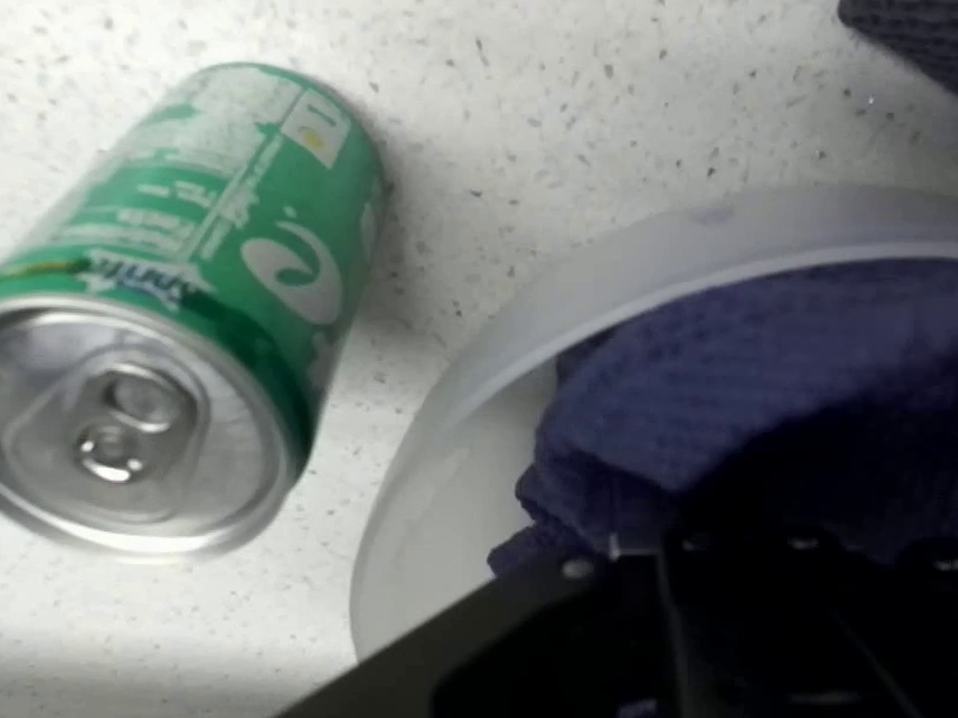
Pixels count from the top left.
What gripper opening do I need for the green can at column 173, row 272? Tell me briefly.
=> The green can at column 173, row 272 is approximately 5.5 cm in width.
